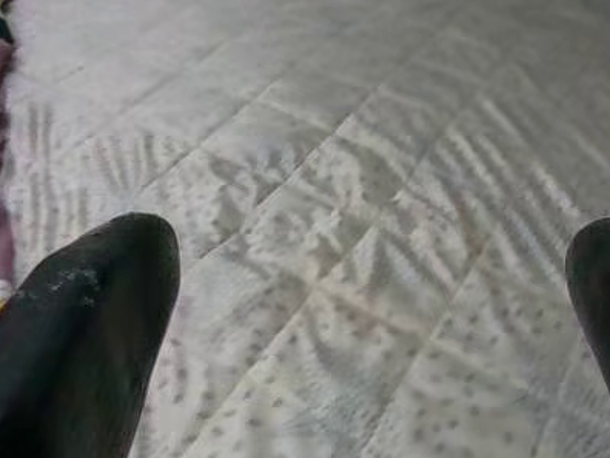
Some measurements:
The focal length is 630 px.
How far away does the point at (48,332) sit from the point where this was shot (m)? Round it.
The depth is 0.07 m.
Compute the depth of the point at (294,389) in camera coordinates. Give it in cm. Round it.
Its depth is about 43 cm.
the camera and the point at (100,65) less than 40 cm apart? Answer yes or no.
no
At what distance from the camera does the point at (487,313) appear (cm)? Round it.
About 49 cm.
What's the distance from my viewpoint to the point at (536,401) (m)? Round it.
The camera is 0.44 m from the point at (536,401).
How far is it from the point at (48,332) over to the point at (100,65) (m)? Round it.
About 0.68 m.
